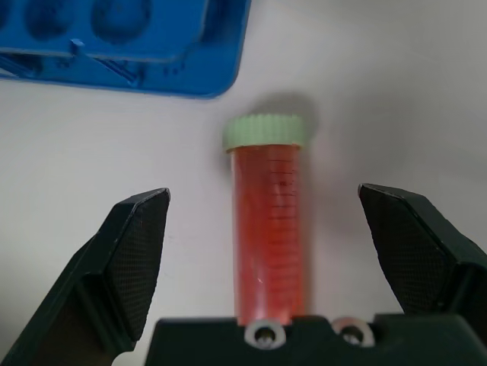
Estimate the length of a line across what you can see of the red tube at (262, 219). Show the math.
Physical span ≈ 2.8 cm
Endpoints: (233, 220), (300, 218)
Apparent span = √((300 - 233)² + (220 - 218)²) = 67 px
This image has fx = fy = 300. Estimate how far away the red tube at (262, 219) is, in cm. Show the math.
Depth = focal length × physical span / apparent span = 300 × 2.8 / 67 = 12.5 cm
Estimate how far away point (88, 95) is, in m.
0.17
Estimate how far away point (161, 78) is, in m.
0.15
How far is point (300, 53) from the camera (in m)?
0.14
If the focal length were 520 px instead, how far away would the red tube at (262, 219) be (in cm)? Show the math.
Depth = focal length × physical span / apparent span = 520 × 2.8 / 67 = 21.7 cm
